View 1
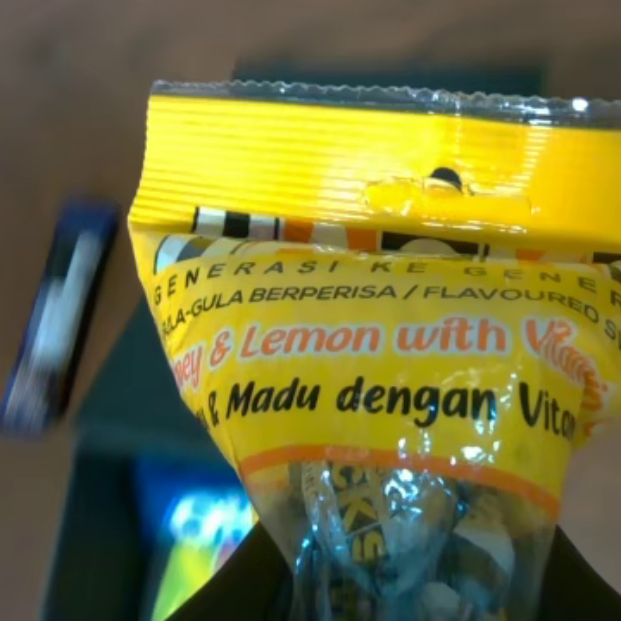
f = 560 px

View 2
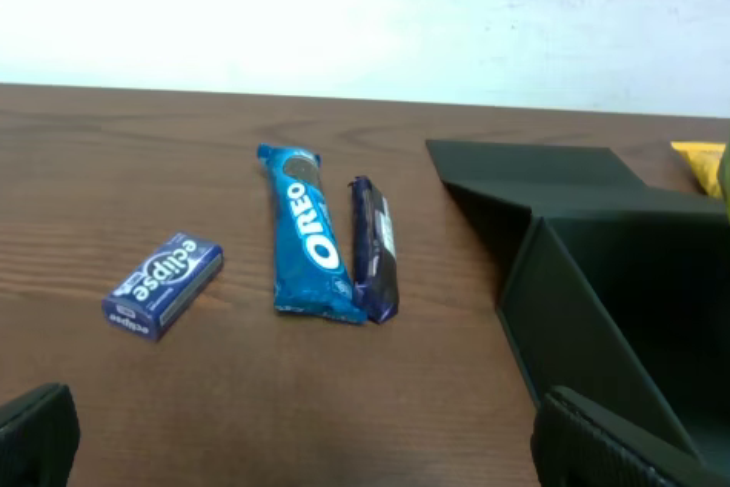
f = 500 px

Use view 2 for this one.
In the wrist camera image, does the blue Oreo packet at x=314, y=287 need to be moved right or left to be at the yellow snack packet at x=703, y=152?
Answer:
right
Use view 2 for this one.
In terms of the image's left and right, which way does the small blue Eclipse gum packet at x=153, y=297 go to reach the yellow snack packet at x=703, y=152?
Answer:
right
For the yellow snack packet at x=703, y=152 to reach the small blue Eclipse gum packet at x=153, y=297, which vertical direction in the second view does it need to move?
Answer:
down
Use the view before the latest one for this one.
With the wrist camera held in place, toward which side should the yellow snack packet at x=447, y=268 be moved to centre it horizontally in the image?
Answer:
left
